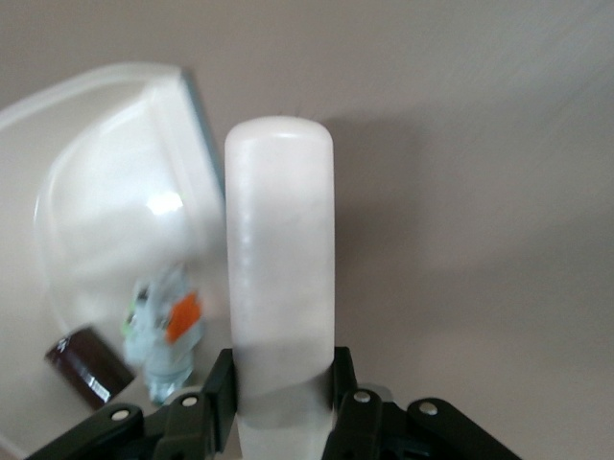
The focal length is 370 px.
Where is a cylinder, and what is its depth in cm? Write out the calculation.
Position in the image: (85, 364)
Edge pixels: (64, 338), (116, 395)
Size in the image = √((116 - 64)² + (395 - 338)²) = 77 px
Actual size ≈ 5.3 cm
Distance = focal length · actual size / size in the image = 370 · 5.3 / 77 = 25.5 cm
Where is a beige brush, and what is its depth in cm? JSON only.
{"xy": [279, 250], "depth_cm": 13.1}
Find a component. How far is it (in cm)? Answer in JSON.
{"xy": [163, 331], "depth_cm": 22.1}
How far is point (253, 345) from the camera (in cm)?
13.6
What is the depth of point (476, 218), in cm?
19.2
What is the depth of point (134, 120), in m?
0.221
